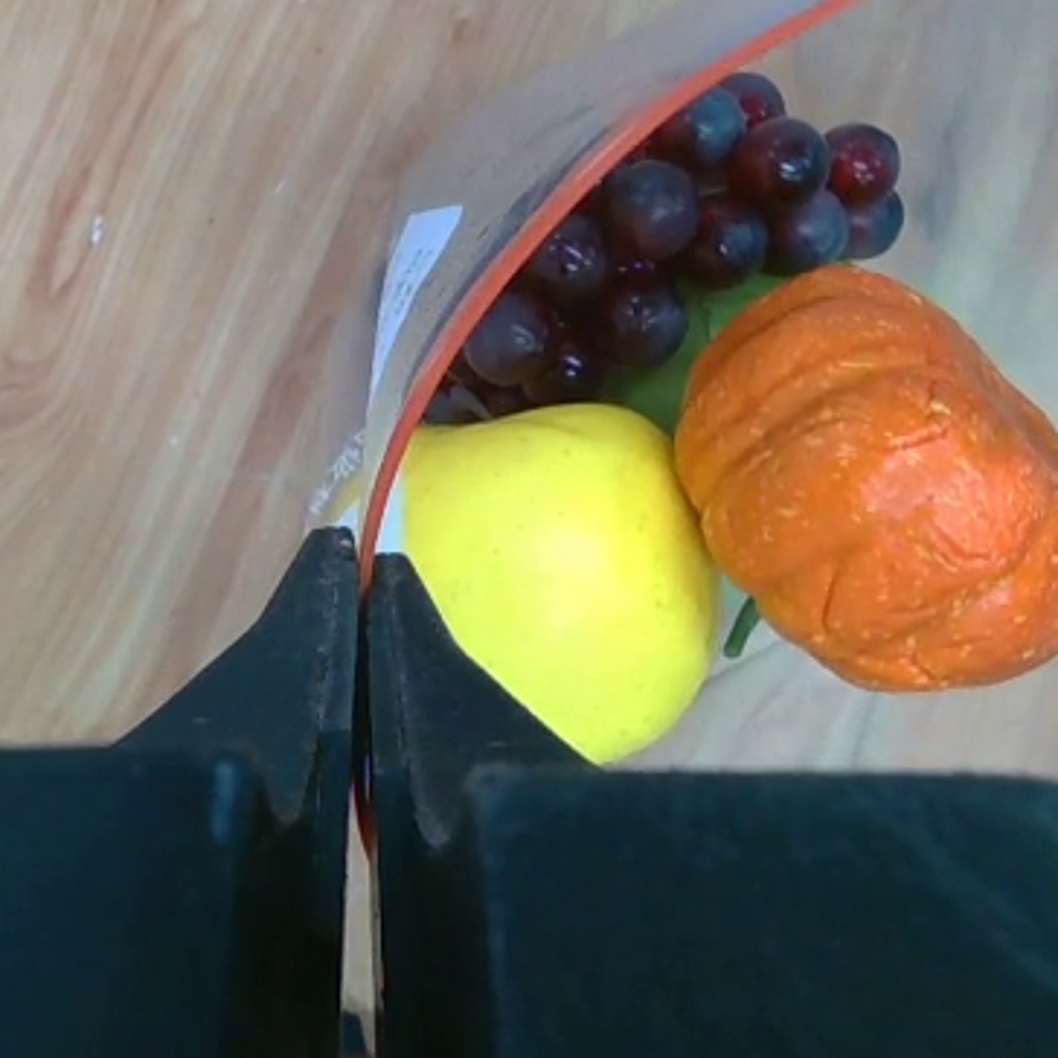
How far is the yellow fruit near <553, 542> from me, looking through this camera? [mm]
200
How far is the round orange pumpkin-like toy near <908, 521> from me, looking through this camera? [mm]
175
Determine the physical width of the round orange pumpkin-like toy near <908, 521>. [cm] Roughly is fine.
7
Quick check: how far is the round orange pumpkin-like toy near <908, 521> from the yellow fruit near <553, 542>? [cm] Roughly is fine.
6
